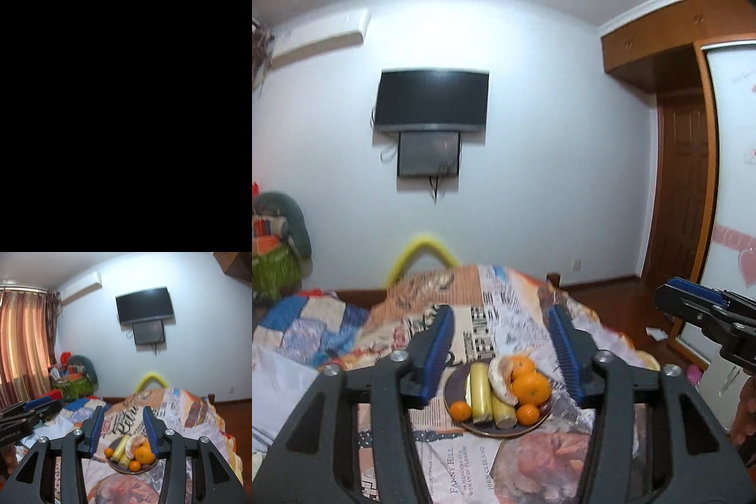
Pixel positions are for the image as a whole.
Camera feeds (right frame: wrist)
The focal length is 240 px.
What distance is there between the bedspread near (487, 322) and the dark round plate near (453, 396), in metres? 0.298
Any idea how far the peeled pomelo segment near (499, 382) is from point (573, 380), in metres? 0.318
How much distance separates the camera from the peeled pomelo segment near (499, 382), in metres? 0.341
